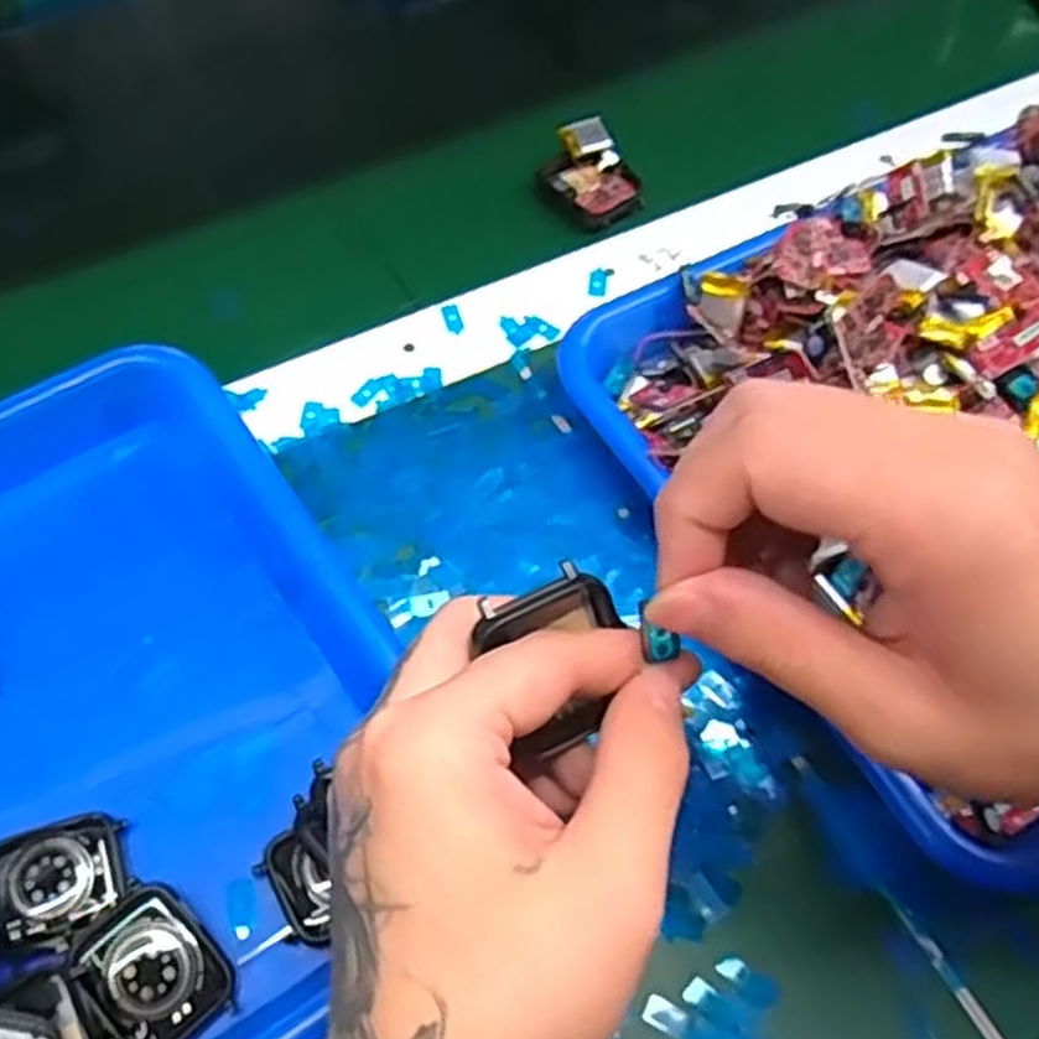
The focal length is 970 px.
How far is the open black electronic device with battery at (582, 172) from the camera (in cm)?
45.4
